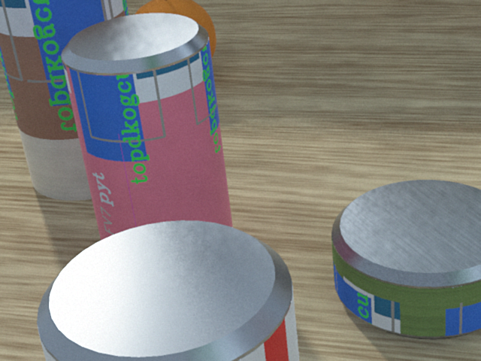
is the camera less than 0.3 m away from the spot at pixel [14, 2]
no

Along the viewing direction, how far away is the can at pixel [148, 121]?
approx. 0.376 m

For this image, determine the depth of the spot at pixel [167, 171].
approx. 0.390 m

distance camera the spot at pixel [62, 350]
approx. 0.210 m

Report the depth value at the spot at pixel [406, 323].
approx. 0.373 m

